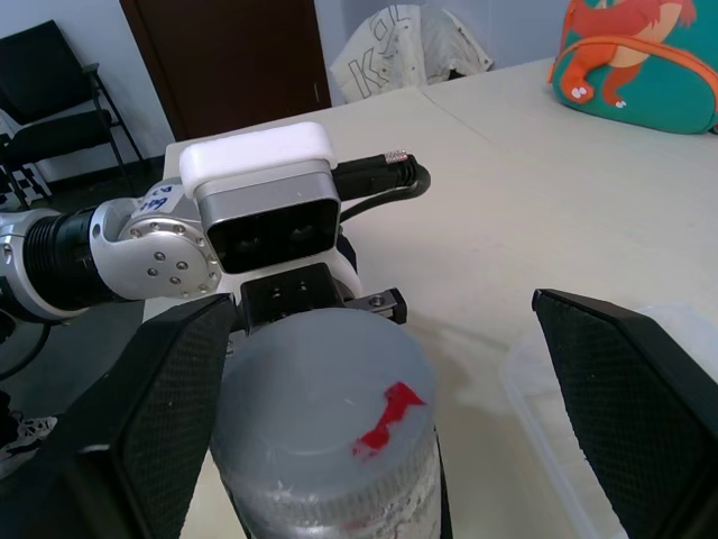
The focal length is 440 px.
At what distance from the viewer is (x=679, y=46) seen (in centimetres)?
43.6

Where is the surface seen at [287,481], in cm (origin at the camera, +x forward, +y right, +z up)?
(7.5, -1.1, -3.6)

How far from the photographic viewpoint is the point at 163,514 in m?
0.065

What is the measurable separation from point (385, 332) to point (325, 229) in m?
0.056

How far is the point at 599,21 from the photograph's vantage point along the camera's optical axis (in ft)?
1.638

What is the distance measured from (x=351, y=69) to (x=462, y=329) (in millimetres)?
1338

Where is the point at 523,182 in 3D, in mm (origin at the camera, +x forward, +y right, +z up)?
(431, 168, 86)

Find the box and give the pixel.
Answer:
(548,410)

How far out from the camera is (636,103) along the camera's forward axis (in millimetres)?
475

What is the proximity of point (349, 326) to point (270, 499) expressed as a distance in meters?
0.039

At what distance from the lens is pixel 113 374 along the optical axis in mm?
65

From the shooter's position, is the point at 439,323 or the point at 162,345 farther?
the point at 439,323

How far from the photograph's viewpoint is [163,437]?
6.5 cm

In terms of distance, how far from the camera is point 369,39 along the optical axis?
1399mm

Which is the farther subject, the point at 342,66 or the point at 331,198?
the point at 342,66

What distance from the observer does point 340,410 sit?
8.3cm

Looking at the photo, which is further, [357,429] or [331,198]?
[331,198]
